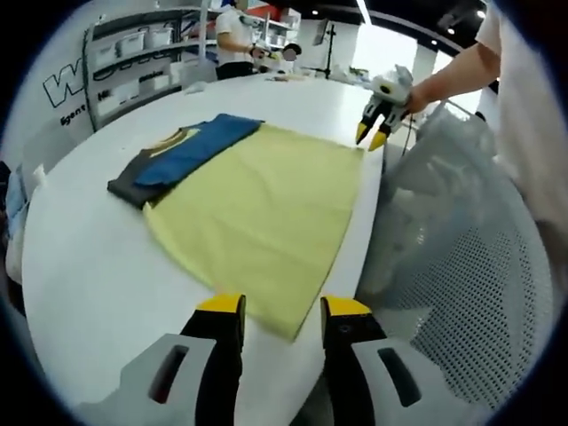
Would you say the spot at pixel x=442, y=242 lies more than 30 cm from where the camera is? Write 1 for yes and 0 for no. 0
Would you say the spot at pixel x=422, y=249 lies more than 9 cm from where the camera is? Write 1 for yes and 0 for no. 1
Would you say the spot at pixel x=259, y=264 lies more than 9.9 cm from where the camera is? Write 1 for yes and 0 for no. 1
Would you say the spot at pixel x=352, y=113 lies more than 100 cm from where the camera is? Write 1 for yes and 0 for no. 0
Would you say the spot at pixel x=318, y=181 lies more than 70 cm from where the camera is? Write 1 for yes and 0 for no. 0
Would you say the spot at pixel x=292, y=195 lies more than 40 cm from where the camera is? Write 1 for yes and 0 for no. 0
